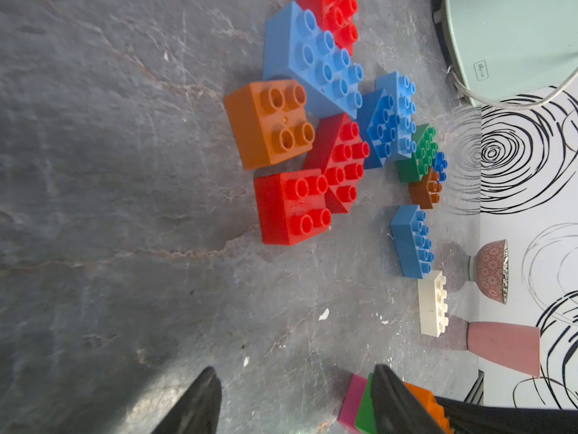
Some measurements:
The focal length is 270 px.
Say which of the orange brick seen at <266, 113> and the green brick seen at <412, 169> is closer to the gripper's fingertips.
A) the orange brick
B) the green brick
A
How far in front of the end effector tip, along its axis, is the blue brick seen at <304, 55>?
A) 8.4 cm
B) 4.8 cm
A
To line the hand up with the blue brick seen at <304, 55>, how far left or right, and how far up or down?
A) right: 0.5 cm, then down: 9.5 cm
B) right: 0.5 cm, then up: 9.5 cm
B
